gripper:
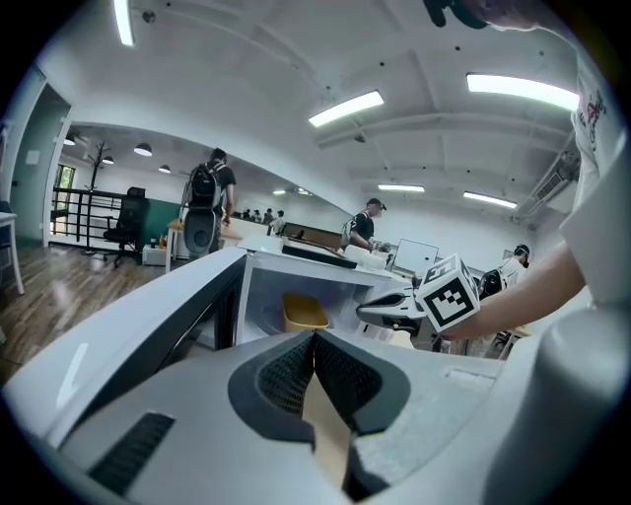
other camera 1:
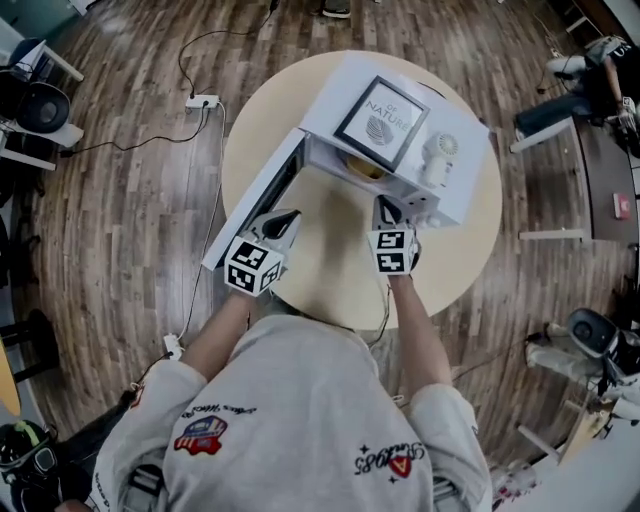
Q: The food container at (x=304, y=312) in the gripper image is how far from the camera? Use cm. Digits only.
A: 45.8
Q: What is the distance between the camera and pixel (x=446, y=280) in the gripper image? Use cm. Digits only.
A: 14.6
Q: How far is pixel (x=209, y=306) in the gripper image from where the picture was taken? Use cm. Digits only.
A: 10.9
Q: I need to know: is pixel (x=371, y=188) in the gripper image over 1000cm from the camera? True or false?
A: False.
